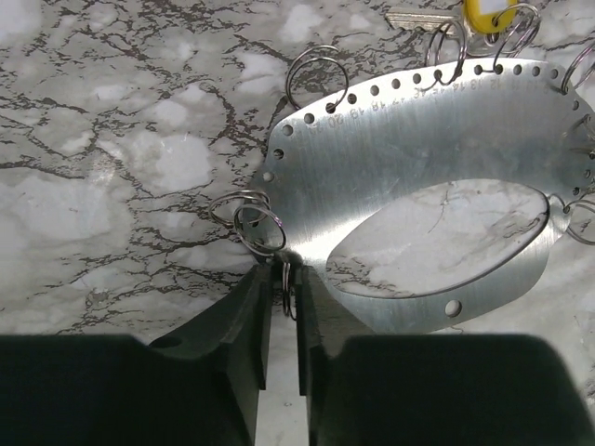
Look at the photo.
The estimated depth of the spot at [225, 71] from the camera is 134 millimetres.
The distance from the spot at [390, 213] to the spot at [164, 289] is 100 millimetres.
The image puts the spot at [320, 265] at a depth of 158 millimetres.
The straight-line distance between the spot at [320, 265] and the spot at [255, 228] is 33 millimetres.
From where the picture was taken, the spot at [164, 289] is about 146 millimetres away.
